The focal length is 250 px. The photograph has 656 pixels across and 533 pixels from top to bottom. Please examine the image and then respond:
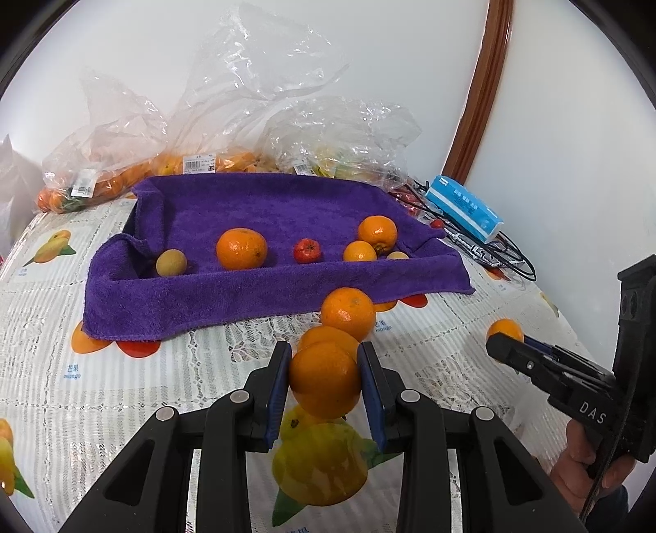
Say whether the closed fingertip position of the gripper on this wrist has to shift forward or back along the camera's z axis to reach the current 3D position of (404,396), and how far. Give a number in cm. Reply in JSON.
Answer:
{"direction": "back", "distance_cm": 5.6}

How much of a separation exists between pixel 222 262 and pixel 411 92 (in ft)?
1.963

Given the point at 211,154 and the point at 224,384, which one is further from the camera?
the point at 211,154

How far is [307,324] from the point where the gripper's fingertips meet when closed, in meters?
0.060

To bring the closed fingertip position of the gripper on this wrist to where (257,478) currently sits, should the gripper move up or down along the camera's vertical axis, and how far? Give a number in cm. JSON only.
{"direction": "down", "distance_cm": 6.4}

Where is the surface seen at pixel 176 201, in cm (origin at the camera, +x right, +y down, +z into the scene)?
(-18.1, -10.2, 26.0)

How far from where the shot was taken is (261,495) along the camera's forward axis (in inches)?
3.54

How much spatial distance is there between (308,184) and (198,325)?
0.858ft

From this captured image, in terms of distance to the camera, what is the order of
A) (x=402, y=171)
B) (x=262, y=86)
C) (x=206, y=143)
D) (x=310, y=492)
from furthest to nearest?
(x=402, y=171), (x=206, y=143), (x=262, y=86), (x=310, y=492)

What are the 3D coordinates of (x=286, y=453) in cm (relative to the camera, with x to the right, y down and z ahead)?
(-2.0, 9.1, 11.3)

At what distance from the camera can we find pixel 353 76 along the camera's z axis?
0.395 m

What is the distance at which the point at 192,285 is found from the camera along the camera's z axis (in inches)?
5.58

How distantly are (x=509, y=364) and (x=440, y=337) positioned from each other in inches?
3.27

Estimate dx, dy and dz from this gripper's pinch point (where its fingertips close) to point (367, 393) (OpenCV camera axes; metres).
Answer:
(0.016, 0.005, -0.045)

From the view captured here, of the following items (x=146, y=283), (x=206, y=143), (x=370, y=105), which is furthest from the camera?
(x=206, y=143)

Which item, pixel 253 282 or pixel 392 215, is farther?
pixel 392 215

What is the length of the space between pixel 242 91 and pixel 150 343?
9.05 inches

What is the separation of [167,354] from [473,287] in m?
0.347

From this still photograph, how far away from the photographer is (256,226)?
267 mm

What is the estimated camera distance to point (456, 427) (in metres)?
0.063

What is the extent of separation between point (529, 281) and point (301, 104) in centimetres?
51.8

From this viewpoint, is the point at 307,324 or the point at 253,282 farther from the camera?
the point at 307,324

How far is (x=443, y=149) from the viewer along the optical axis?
1.974 feet

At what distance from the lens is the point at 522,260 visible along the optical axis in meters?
0.431

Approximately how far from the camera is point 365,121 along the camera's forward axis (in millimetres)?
241

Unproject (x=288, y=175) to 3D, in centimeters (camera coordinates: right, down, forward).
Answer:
(-4.9, -15.3, 32.8)

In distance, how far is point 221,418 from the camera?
0.205ft
